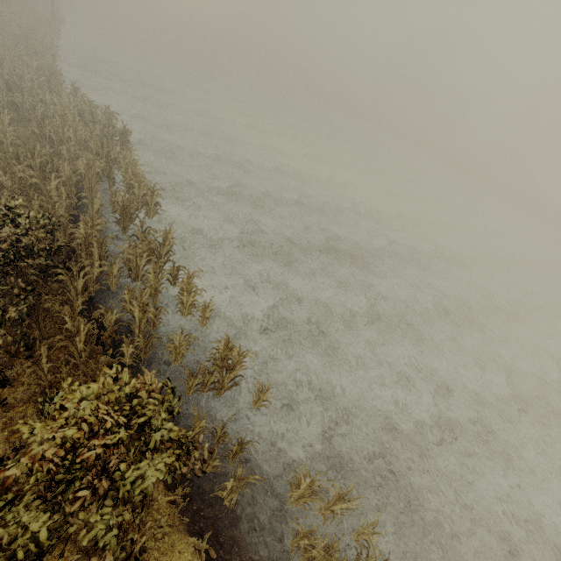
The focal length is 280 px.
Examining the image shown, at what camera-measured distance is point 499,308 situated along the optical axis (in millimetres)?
18078

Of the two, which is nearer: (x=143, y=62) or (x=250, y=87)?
(x=143, y=62)

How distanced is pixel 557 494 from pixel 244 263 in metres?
14.3

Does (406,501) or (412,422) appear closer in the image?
(406,501)

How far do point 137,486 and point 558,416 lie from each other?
17094mm

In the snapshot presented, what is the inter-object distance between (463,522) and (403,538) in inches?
85.6

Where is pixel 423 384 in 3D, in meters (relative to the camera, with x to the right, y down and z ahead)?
(5.76, 4.17, 11.27)

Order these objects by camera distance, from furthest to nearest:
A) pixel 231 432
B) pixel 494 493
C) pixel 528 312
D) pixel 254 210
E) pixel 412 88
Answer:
pixel 412 88 > pixel 528 312 > pixel 254 210 > pixel 494 493 > pixel 231 432

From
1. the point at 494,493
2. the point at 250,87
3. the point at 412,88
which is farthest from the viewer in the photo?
the point at 412,88

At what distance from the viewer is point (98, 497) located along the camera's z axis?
164 inches

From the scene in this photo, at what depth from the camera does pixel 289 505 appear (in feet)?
22.8

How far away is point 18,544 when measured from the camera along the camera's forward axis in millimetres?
3699

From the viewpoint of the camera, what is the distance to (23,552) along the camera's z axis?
12.5 ft

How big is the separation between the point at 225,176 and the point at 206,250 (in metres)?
8.34

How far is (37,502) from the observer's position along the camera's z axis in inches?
152

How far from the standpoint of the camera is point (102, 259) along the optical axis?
9.42 metres

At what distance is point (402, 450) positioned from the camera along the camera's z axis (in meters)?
8.95

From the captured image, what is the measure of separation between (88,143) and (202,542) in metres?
17.7

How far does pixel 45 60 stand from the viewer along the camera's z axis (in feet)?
67.1

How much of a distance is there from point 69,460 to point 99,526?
1014mm

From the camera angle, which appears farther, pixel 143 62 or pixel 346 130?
pixel 346 130
